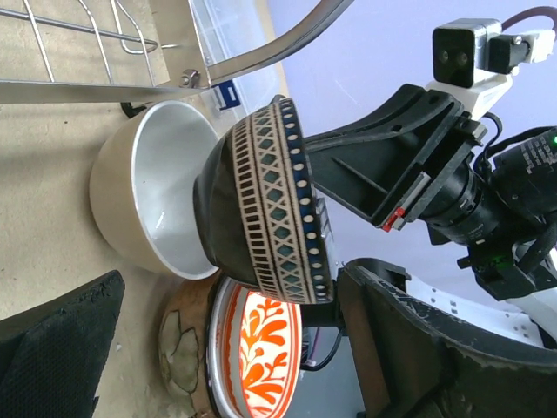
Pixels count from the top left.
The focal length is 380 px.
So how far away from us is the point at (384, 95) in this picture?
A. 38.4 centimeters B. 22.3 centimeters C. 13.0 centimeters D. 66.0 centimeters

D

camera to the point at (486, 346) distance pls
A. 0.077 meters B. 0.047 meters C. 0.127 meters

A

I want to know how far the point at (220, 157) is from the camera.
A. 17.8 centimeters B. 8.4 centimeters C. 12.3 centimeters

A

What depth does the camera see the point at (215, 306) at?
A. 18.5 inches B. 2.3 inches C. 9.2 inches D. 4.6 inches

C

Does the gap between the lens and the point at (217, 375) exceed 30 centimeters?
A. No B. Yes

A

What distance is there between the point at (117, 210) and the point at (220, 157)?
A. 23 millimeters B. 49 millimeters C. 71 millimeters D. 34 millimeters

C

